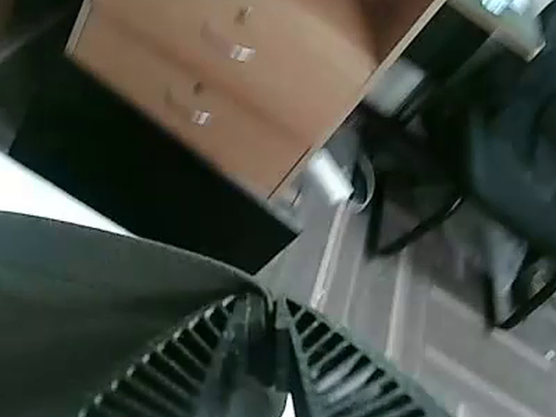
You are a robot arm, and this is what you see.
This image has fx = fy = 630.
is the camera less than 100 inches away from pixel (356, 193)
yes
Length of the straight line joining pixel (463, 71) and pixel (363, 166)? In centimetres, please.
around 44.7 centimetres
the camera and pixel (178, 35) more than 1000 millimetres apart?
yes
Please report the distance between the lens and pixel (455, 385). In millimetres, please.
around 1512 millimetres
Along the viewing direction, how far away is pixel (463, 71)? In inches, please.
around 79.0 inches
